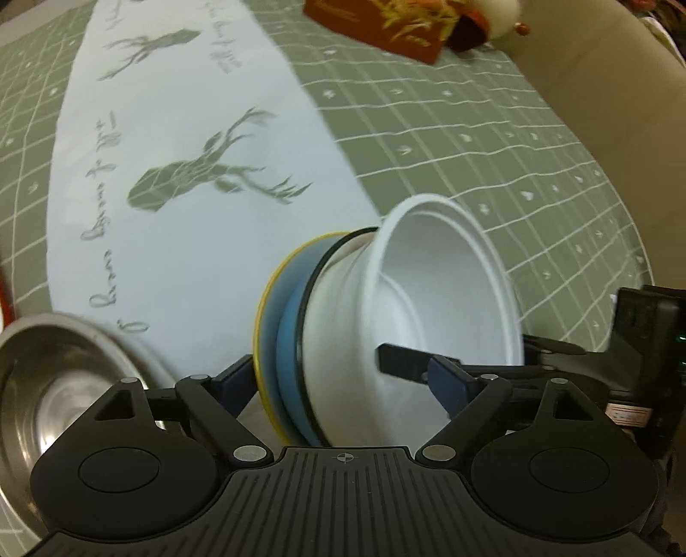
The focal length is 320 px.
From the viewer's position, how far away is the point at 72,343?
0.475ft

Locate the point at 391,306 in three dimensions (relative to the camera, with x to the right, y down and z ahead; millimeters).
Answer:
(26, 14, 176)

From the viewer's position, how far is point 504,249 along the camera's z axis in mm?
304

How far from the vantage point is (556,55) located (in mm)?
431

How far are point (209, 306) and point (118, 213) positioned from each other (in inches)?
4.79

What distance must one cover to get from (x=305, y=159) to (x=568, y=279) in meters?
0.328

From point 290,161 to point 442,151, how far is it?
17.6 centimetres

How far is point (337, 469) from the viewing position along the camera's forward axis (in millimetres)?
55

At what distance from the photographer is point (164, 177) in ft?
0.786

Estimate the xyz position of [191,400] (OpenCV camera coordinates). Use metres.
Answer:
(-0.042, 0.033, 0.077)

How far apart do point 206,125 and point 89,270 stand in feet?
0.575

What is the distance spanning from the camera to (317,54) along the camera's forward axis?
1.153 feet

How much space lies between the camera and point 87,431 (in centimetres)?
5.2

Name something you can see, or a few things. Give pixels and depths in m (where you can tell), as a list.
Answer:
- steel bowl [55, 399]
- white bowl [446, 295]: 0.180 m

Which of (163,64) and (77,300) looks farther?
(163,64)

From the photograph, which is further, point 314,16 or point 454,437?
point 314,16

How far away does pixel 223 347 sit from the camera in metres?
0.209

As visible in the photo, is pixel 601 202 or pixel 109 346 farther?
pixel 601 202
